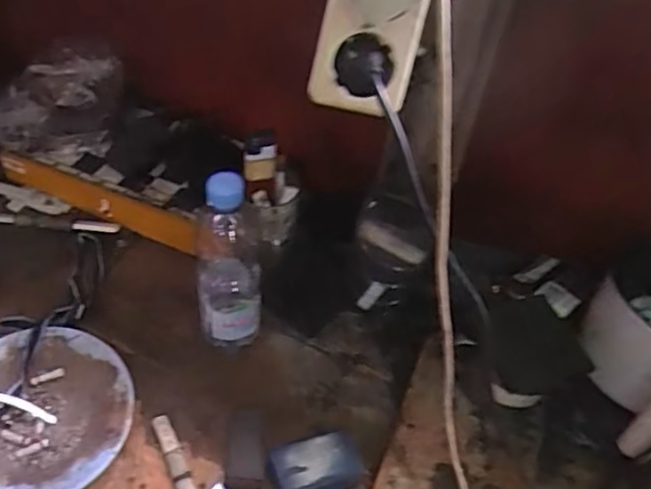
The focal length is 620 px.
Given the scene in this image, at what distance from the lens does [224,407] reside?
643 millimetres

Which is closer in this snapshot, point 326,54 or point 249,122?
point 326,54

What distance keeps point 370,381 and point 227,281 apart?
19.3 centimetres

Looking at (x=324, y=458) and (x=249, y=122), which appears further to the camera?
(x=249, y=122)

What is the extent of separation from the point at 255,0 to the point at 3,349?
44.5cm

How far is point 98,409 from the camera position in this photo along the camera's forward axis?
2.011 feet

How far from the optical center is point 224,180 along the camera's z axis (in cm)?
53.6

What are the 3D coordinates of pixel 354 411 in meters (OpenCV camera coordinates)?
(0.028, 0.172, 0.654)

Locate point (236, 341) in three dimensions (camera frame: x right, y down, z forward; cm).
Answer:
(-9.9, 10.7, 67.8)

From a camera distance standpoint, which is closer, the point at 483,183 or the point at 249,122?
the point at 483,183

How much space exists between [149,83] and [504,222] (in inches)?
18.61

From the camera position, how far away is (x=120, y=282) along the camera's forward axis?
0.736 metres

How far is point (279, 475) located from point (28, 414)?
0.868ft

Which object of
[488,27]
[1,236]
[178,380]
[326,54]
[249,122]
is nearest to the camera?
[326,54]

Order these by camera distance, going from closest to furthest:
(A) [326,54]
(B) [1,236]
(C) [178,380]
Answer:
1. (A) [326,54]
2. (C) [178,380]
3. (B) [1,236]

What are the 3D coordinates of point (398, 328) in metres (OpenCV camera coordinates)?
(0.077, 0.093, 0.713)

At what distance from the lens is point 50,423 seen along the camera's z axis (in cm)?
60.0

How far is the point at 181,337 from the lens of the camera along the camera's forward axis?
0.692 meters

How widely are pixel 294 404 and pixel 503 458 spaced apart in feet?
0.678

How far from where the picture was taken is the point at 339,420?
2.107ft

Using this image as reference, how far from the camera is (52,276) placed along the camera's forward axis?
2.413ft

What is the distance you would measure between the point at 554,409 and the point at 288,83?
0.494m

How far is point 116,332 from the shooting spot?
0.688 metres
